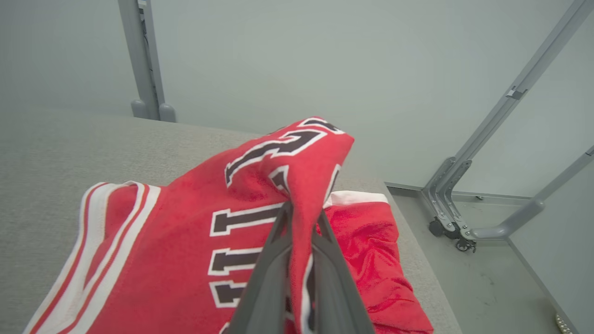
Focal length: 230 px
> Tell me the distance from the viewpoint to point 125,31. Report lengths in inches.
20.7in
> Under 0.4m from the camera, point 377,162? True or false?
false
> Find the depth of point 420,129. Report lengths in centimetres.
75.0cm
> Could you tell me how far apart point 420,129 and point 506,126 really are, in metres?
0.271m
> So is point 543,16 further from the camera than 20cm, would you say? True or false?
true
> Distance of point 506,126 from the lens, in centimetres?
71.5cm
